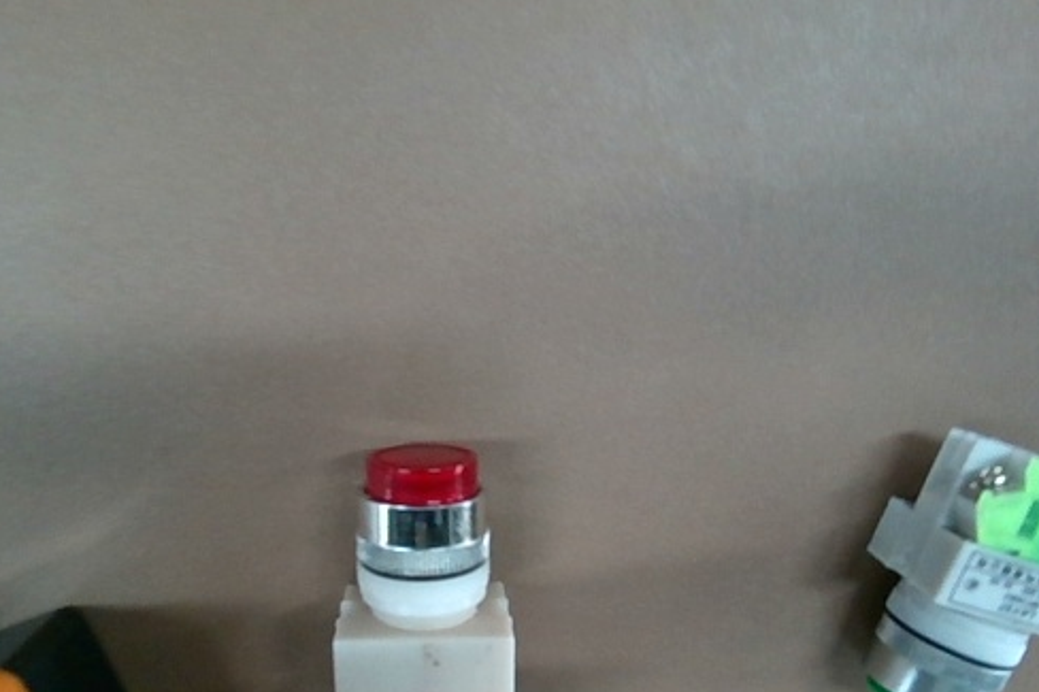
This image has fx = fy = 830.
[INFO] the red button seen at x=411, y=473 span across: 2 centimeters.
